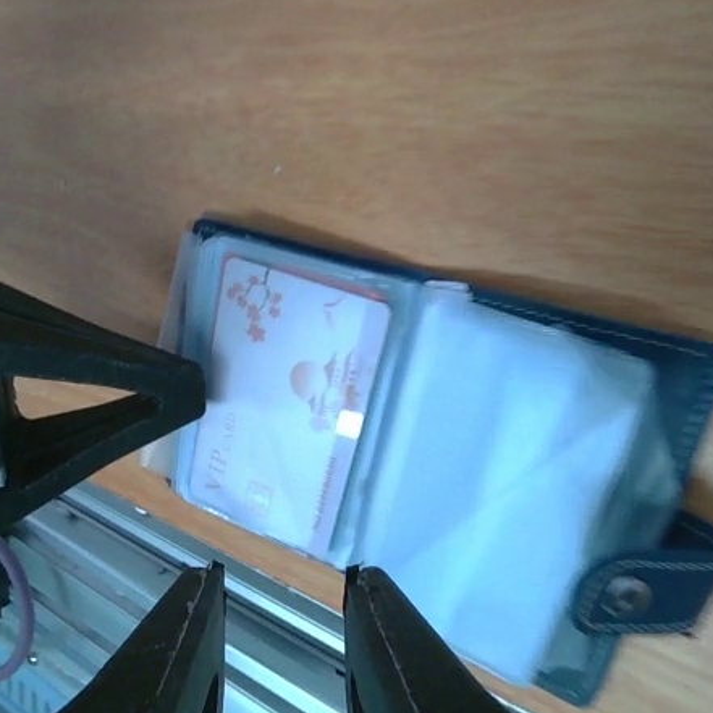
**Question:** How far in front of the tool tip does the white credit card located at 296,340 sit along the approach axis, ignoring sideways offset? No need to be exact.
**Answer:** Still 10 cm.

